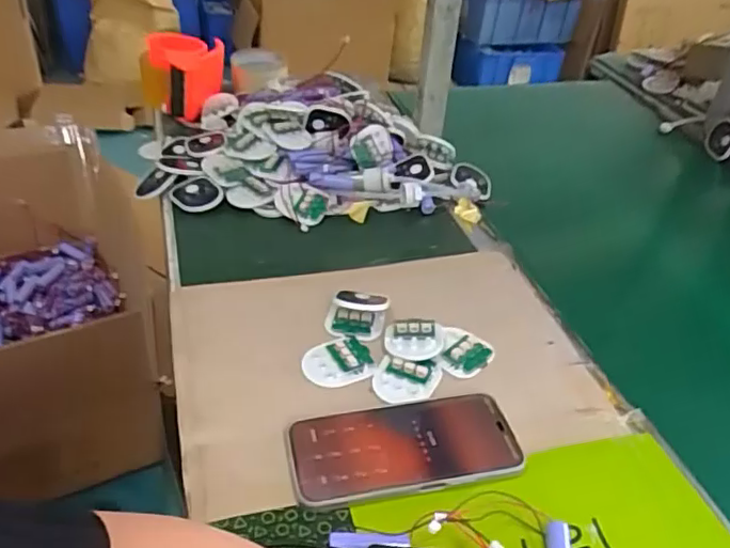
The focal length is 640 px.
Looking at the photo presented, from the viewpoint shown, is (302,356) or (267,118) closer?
(302,356)

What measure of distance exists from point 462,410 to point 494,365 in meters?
0.07

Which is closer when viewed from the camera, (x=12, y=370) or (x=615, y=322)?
(x=12, y=370)

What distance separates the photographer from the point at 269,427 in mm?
472

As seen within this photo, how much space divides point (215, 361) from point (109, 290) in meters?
0.40

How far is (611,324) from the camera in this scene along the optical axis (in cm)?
106.3

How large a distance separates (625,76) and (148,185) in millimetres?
802

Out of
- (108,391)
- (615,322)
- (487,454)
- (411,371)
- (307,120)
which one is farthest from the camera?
(615,322)

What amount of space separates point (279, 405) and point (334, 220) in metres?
0.27

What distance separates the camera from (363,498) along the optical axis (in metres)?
0.42

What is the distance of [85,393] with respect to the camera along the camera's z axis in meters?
0.62

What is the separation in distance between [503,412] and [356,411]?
0.11m

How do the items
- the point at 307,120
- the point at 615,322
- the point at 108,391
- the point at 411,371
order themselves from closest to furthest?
the point at 411,371 → the point at 108,391 → the point at 307,120 → the point at 615,322

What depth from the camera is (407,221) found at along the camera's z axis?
0.72 m

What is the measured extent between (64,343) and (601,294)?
860 millimetres

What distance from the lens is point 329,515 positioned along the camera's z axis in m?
0.41

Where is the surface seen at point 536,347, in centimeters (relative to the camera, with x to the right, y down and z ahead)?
(14.8, 6.4, 55.4)

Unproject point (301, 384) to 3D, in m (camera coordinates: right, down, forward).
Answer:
(-0.051, 0.088, 0.509)

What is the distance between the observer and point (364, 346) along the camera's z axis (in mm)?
539

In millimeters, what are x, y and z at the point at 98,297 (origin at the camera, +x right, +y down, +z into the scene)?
(-351, 32, 848)

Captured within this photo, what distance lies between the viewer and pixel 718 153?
918mm

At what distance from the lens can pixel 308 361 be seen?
522mm

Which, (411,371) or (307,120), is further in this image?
(307,120)
